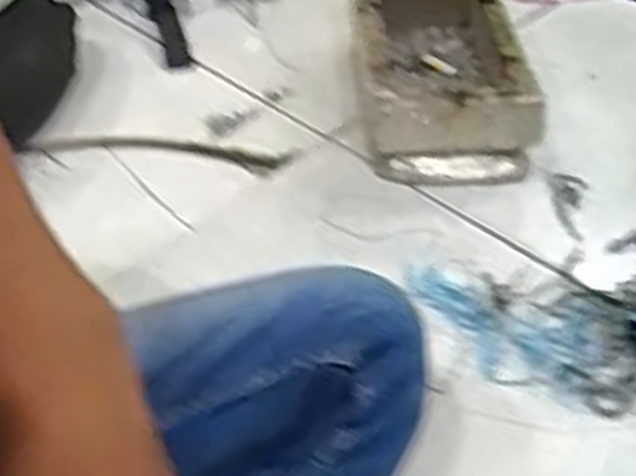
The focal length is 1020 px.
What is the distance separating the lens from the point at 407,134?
0.730 m

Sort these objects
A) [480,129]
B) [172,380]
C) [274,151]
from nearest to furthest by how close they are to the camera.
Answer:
[172,380], [480,129], [274,151]

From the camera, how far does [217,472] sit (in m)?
0.447

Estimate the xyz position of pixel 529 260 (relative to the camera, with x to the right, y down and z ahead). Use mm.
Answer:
(149, 16, 708)

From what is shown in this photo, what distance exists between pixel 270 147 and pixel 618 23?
1.335 feet

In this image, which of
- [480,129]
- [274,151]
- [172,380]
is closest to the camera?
[172,380]

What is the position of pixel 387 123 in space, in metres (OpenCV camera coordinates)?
(0.051, -0.082, 0.726)

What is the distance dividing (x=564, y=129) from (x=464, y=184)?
105 millimetres

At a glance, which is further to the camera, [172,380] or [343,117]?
[343,117]

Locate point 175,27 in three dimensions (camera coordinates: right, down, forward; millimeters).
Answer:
(-130, -195, 943)

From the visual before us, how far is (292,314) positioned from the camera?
0.504m

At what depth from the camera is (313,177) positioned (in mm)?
778

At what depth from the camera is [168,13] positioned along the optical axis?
0.955 m

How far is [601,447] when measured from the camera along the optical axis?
59.7cm

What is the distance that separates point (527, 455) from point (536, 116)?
0.844ft

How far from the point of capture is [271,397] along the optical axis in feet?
1.518

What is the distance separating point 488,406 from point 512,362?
1.51 inches

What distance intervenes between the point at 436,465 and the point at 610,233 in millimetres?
236

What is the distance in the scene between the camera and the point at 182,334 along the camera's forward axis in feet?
1.572

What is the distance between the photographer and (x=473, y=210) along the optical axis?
756 millimetres

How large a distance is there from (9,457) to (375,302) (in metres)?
0.220

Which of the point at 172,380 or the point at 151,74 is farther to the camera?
the point at 151,74
